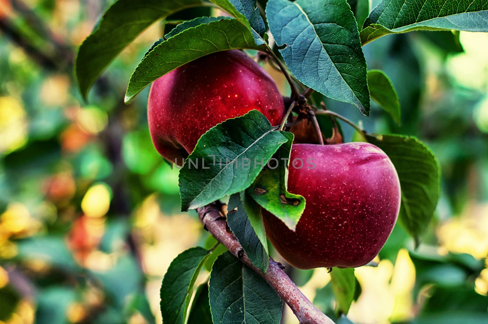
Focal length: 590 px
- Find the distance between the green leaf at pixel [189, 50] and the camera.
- 31.3 centimetres
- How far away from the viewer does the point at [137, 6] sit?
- 38.0 centimetres
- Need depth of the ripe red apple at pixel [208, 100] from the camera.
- 33.0 centimetres
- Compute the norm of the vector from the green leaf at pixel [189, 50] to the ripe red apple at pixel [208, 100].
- 3.1 centimetres
